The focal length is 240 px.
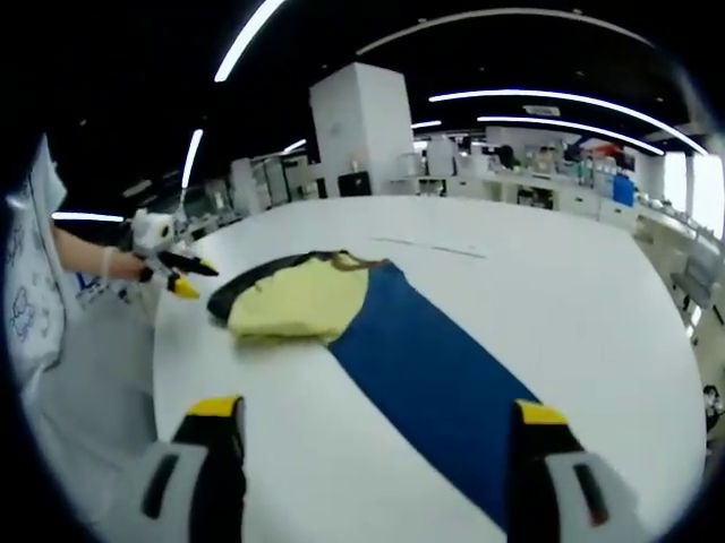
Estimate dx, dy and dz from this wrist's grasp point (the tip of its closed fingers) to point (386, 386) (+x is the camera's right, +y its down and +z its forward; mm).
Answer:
(2, 32, 77)

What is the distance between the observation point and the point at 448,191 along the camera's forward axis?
2.263m

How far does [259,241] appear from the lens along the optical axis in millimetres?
826

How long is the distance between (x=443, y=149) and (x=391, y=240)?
223.4 cm

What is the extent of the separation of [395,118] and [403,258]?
11.356ft

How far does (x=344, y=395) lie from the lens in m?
0.206

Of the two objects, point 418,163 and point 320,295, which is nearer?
point 320,295

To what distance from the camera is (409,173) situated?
2.596 metres

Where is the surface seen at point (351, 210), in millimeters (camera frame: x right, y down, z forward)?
(-88, -335, 951)

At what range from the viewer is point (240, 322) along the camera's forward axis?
0.263m

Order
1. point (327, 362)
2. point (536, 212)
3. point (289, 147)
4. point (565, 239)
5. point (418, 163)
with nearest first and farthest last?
point (327, 362)
point (565, 239)
point (536, 212)
point (418, 163)
point (289, 147)

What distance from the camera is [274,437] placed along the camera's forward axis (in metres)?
0.170

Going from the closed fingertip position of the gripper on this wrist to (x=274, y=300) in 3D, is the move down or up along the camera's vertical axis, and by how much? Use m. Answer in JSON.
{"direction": "up", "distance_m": 0.042}

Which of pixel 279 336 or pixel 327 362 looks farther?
pixel 279 336

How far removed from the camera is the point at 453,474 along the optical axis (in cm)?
12.2

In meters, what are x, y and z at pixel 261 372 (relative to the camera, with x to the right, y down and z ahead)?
(-0.131, 0.096, 0.245)

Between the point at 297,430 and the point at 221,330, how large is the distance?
0.823 feet

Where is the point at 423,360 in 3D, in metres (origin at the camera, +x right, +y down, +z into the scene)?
(0.050, 0.069, 0.225)

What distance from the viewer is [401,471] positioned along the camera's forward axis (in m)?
0.134

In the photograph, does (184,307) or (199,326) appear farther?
(184,307)

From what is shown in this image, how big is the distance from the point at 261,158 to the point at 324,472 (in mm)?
6674

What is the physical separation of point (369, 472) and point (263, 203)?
644.0 cm

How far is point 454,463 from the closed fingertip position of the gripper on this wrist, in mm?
83

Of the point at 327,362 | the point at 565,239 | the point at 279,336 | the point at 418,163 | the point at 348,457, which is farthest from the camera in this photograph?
the point at 418,163

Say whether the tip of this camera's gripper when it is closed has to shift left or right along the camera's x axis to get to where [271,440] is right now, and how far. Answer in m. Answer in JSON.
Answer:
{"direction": "left", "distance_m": 0.102}

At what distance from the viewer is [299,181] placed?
5.335 metres

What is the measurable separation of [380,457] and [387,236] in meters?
0.503
